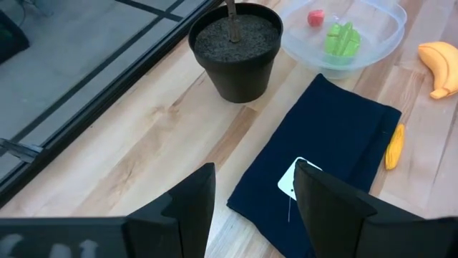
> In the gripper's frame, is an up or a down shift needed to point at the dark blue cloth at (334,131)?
down
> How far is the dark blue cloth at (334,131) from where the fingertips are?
roughly 22.7 centimeters
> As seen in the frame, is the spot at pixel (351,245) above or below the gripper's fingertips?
below
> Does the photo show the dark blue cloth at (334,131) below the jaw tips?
no
